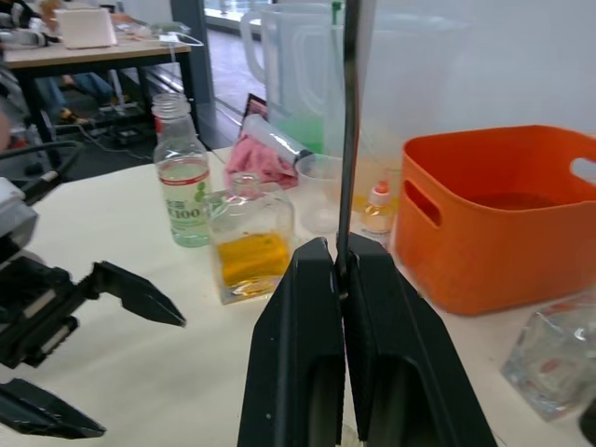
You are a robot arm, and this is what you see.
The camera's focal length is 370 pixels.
(1) What's the range from the camera to the surface at x=76, y=297?
Solution: 26.2 centimetres.
(2) What's the range from the camera to the surface at x=170, y=260?
Solution: 47.2 centimetres.
(3) What's the range from the camera to the surface at x=290, y=162?
Solution: 62.9 centimetres.
(4) What's the range from the camera to the surface at x=228, y=280?
Solution: 40.8 centimetres.
(5) What's the range from the camera to the surface at x=429, y=331?
Solution: 6.4 centimetres.
